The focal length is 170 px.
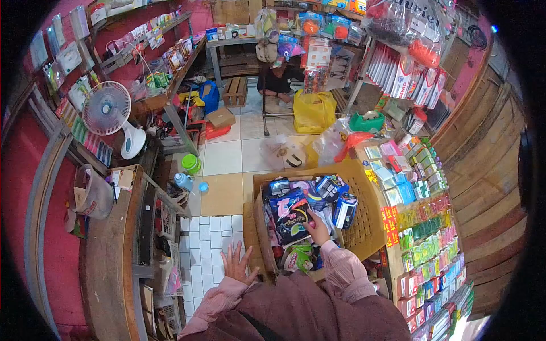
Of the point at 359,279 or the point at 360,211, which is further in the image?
the point at 360,211

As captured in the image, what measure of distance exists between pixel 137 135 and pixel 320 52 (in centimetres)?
156.5

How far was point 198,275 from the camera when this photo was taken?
1.139 m

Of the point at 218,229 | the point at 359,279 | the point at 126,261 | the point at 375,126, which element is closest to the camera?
the point at 359,279

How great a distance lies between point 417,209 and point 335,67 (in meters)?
1.311

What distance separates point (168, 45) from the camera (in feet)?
4.482

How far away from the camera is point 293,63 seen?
235.5cm

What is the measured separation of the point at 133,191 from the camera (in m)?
0.659

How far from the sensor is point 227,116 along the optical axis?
1.830m

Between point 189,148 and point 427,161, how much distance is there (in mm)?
1810

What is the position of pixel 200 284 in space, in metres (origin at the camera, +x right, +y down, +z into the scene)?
(-0.521, 0.913, 1.107)

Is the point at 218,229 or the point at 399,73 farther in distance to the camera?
the point at 218,229

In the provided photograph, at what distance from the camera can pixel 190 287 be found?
1082mm

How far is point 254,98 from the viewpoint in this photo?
2.013 metres

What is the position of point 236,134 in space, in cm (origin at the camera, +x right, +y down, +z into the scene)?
(-31.1, -38.0, 180.9)

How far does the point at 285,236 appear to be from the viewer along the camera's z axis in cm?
56.9

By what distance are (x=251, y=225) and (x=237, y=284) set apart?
556 mm

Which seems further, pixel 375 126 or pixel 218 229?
pixel 218 229

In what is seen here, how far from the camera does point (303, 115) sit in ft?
5.396

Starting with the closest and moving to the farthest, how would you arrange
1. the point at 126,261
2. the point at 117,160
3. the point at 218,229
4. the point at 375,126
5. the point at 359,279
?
the point at 359,279, the point at 126,261, the point at 375,126, the point at 117,160, the point at 218,229

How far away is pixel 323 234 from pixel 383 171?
44.2 centimetres

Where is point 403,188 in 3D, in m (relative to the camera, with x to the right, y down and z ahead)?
(0.645, 0.087, 0.627)

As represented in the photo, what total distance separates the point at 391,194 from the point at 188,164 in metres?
1.513
